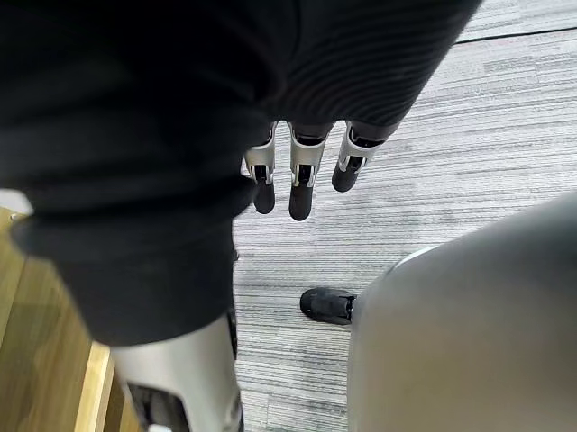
the point at column 424, row 337 depth estimate ... 3.9 inches.
the point at column 464, row 378 depth estimate ... 3.3 inches.
the point at column 341, row 234 depth estimate ... 22.3 inches.
the point at column 518, row 387 depth estimate ... 2.8 inches.
the point at column 431, row 317 depth estimate ... 4.0 inches.
the point at column 348, row 177 depth estimate ... 6.5 inches.
